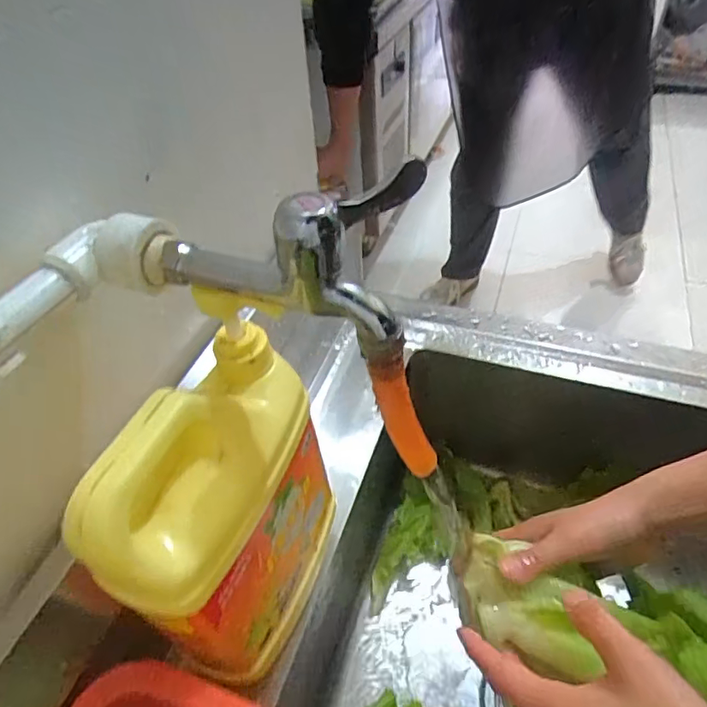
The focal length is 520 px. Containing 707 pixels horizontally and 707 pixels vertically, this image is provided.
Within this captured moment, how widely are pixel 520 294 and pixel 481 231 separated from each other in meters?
0.366

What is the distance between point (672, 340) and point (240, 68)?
5.967ft

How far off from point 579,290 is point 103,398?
183.5cm

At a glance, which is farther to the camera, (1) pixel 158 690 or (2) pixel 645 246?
(2) pixel 645 246

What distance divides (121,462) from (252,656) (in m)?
0.176

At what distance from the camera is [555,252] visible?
1813 mm

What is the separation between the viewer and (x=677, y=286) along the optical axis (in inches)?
72.16

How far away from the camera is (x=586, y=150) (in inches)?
50.18

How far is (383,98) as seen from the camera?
152.9cm

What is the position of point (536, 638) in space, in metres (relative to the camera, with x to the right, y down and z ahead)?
(0.119, 0.186, 0.339)

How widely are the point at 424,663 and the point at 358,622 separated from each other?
80mm

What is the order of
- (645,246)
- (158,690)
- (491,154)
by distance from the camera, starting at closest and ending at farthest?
(158,690) < (491,154) < (645,246)

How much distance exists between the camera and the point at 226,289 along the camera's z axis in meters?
0.255

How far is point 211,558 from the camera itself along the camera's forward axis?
250 millimetres

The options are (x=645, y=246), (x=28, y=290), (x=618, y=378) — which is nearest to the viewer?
(x=28, y=290)

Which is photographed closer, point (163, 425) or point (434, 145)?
point (163, 425)

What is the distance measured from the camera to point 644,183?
1537 millimetres

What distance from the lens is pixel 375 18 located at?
124.7 centimetres

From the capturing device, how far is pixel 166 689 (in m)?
0.279

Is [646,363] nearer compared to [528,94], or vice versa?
[646,363]

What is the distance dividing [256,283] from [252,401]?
0.075 metres

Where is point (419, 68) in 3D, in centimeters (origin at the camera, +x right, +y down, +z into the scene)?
(22.4, -95.9, 175.4)

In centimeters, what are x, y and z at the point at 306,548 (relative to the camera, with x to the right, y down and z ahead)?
(-3.2, 13.4, 35.8)
